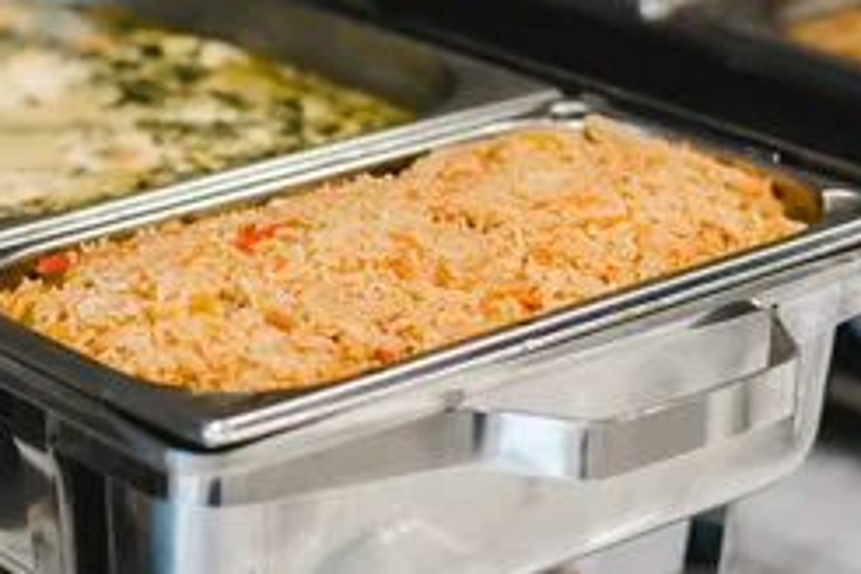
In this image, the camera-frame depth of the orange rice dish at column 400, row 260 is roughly 161 cm.
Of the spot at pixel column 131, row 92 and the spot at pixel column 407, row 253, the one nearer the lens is the spot at pixel column 407, row 253.
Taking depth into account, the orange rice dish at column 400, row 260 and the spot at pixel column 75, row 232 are 13 cm apart.
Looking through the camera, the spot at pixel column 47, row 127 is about 183 cm away.
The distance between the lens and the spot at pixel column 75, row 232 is 164 cm.
